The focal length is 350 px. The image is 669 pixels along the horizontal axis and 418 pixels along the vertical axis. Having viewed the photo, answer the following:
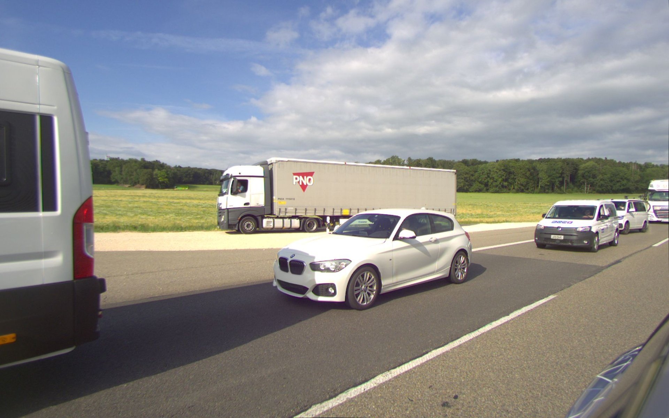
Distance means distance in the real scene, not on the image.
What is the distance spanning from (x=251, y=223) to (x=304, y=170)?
4202mm

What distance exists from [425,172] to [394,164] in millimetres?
2422

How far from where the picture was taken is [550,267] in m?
8.45

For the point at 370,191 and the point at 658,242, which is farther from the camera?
the point at 370,191

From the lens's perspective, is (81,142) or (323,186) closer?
(81,142)

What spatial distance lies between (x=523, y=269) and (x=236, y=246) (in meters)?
9.43

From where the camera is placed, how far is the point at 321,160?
66.9 feet

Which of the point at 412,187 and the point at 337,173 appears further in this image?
the point at 412,187

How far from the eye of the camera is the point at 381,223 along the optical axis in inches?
282

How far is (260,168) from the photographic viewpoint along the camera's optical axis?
18.9m

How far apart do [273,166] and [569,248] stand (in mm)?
14078

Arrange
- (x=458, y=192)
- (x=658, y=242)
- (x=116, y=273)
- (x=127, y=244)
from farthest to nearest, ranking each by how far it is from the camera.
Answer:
1. (x=458, y=192)
2. (x=658, y=242)
3. (x=127, y=244)
4. (x=116, y=273)

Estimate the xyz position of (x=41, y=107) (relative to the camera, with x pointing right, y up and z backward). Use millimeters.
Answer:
(-2037, 665, -2442)

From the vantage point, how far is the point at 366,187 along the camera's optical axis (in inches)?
855

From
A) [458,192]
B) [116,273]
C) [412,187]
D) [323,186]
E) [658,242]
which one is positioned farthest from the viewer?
[458,192]

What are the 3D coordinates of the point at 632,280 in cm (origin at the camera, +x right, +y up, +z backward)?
(603, -146, -690)

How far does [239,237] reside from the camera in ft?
54.6

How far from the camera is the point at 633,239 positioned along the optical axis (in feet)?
51.8

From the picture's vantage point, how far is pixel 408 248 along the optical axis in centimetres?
564

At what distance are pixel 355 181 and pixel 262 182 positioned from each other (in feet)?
19.1

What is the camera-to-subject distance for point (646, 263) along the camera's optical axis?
29.5 feet

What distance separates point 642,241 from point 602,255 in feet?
20.4

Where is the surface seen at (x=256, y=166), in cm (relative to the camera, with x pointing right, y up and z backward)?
(-403, 202, -1886)
